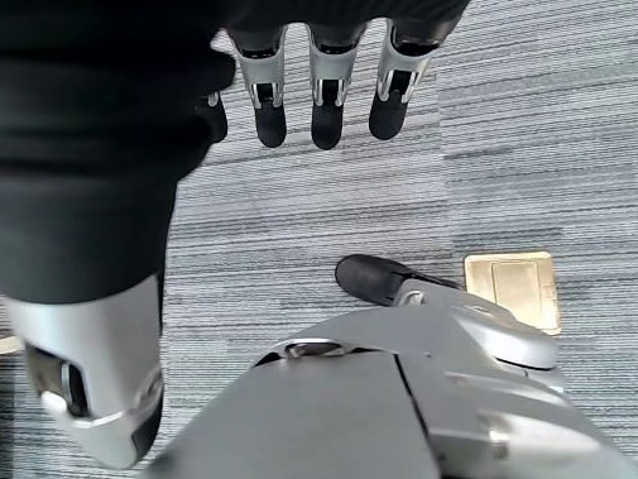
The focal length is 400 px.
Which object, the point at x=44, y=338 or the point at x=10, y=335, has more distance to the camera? The point at x=10, y=335
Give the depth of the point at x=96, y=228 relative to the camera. 60mm
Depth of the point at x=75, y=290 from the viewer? 63mm
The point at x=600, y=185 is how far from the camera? 564mm
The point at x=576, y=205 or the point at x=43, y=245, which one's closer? The point at x=43, y=245
